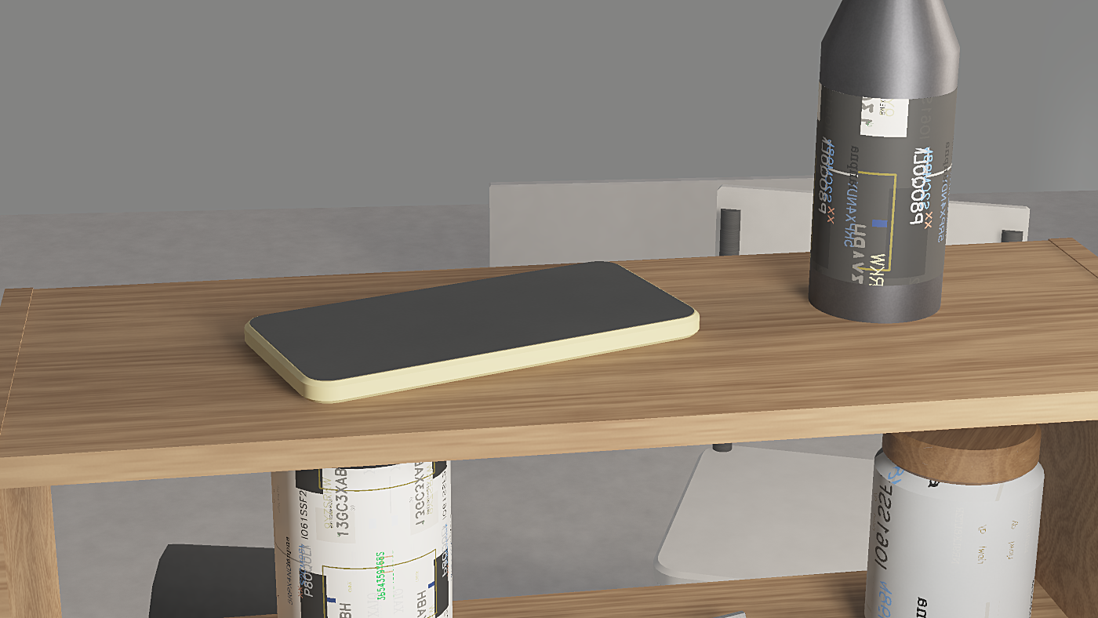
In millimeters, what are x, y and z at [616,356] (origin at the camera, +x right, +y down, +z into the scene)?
(24, 17, 723)

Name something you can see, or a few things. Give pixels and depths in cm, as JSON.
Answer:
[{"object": "jar", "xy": [954, 523], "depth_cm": 78.9}]

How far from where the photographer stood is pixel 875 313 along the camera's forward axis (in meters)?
0.756

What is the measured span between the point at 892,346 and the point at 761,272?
0.300ft

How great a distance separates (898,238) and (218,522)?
3.088 m

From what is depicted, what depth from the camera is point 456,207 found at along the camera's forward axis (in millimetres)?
5587

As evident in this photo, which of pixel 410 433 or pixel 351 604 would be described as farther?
pixel 351 604

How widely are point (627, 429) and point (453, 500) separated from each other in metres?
3.161

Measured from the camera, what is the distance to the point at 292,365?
691mm

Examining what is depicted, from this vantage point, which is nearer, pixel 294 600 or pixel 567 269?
pixel 294 600

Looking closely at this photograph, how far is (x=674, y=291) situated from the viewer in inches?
31.10

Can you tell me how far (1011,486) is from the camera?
0.791 metres

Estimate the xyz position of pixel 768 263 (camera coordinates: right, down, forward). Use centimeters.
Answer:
(8.9, -1.8, 82.2)

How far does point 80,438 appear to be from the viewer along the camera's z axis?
65.2 centimetres

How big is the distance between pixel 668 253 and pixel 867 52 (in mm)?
3777

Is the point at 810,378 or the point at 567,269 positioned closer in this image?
the point at 810,378

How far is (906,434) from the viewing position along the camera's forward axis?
796 mm

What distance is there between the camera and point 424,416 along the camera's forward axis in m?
0.670
